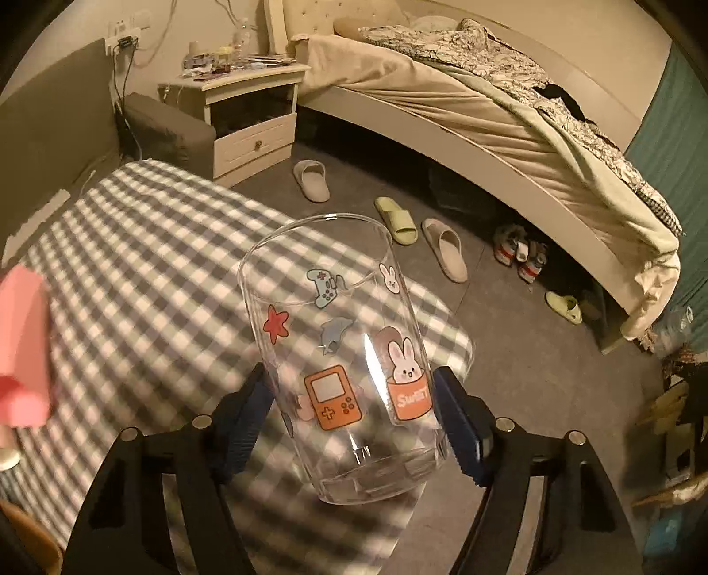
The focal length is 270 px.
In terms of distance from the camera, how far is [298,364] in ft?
0.29

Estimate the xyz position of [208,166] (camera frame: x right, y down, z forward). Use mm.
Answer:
(-318, -284, 485)

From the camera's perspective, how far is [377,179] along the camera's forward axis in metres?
1.16

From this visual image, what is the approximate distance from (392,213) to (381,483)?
3.156 feet

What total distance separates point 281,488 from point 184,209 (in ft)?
0.66

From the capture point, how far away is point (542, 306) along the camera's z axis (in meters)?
0.95

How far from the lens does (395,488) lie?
7.7cm

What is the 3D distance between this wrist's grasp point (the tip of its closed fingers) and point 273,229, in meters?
0.12

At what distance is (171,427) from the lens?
102 mm

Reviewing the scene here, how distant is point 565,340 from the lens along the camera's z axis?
875mm

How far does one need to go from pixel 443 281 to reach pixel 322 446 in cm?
87.9

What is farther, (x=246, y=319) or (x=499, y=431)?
(x=246, y=319)

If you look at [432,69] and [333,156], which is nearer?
[432,69]

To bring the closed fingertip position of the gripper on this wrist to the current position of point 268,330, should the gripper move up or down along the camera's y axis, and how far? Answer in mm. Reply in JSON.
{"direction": "up", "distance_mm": 25}

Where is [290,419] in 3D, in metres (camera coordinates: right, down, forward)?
(-0.023, 0.044, 0.089)

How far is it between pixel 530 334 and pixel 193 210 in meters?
1.05

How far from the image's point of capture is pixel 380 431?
82mm

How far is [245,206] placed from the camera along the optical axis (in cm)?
19.2

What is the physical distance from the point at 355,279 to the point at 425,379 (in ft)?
0.14

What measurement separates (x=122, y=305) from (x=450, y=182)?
1.29 meters

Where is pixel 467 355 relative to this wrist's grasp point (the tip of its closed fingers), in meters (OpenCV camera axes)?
(0.071, 0.001, 0.032)

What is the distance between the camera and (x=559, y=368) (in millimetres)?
796

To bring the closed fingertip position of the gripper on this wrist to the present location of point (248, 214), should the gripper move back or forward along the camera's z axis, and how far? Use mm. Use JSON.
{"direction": "forward", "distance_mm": 57}

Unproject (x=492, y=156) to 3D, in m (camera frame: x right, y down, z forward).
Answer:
(0.472, -0.481, 0.757)

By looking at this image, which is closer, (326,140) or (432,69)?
(432,69)

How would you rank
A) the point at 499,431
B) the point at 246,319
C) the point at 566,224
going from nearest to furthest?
1. the point at 499,431
2. the point at 246,319
3. the point at 566,224

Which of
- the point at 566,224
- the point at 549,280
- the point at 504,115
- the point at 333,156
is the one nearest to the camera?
the point at 504,115
